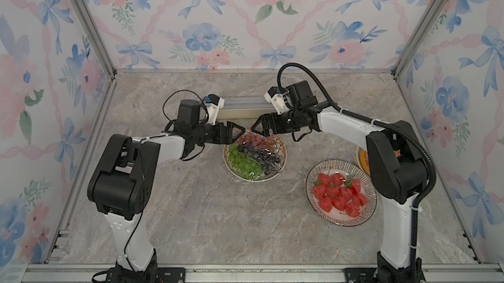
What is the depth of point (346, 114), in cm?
68.5
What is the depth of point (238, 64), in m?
1.247
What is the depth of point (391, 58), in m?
1.240
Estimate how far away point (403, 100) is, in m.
1.197
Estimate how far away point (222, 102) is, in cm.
92.0
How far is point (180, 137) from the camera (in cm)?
72.9
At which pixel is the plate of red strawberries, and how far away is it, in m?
(341, 192), 0.871 m
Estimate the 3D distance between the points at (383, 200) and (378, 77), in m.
0.741
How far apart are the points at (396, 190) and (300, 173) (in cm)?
42.5
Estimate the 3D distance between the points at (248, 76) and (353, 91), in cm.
41.6
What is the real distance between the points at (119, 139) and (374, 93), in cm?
98.2
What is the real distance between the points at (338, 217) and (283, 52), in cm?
64.4
